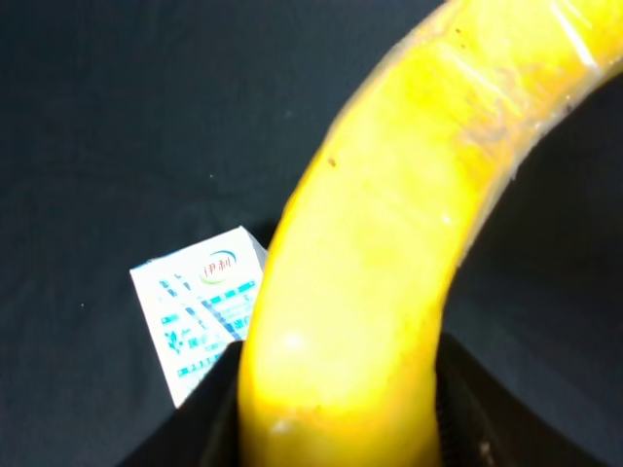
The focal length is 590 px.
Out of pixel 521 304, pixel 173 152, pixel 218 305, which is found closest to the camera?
pixel 218 305

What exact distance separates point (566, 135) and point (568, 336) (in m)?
0.11

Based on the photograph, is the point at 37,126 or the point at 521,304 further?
the point at 37,126

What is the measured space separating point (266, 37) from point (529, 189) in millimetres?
181

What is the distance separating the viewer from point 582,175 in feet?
1.10

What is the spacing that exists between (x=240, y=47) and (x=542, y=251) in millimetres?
214

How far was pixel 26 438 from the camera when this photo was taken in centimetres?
32.3

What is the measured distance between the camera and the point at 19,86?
369 millimetres

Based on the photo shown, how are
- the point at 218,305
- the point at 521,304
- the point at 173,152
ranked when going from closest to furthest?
the point at 218,305 < the point at 521,304 < the point at 173,152

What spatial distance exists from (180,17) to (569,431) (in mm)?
326

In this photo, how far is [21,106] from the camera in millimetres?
366

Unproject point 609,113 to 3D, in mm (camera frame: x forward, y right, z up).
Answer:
(345, 172, 67)

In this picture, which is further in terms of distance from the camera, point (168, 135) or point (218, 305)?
point (168, 135)

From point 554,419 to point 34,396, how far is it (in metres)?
0.28

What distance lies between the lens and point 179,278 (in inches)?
11.57

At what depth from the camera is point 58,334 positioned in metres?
0.33

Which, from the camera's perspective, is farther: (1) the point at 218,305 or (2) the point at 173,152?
(2) the point at 173,152

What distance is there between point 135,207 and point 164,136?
0.151ft

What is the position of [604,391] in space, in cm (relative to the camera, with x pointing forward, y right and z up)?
(30.9, 15.1, -8.4)

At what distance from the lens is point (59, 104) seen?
0.36m

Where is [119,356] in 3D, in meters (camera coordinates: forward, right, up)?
(0.331, -0.106, -0.070)

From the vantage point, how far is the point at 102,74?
367 mm

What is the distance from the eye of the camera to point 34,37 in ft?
1.24
